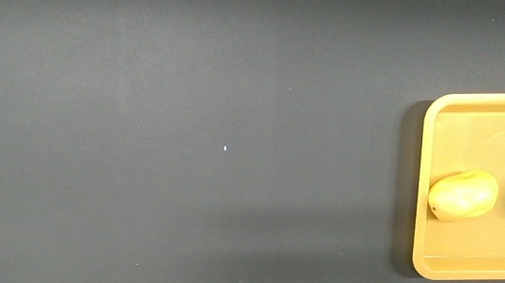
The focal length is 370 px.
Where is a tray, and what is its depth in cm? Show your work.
Pixel: (467, 127)
Edge pixels: (461, 94), (461, 278)
Apparent span = 278 − 94 = 184 px
Actual span ≈ 26.3 cm
Distance = focal length × actual span / apparent span = 370 × 26.3 / 184 = 52.9 cm
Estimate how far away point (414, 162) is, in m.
0.53
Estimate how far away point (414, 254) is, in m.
0.53
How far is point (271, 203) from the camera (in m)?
0.55
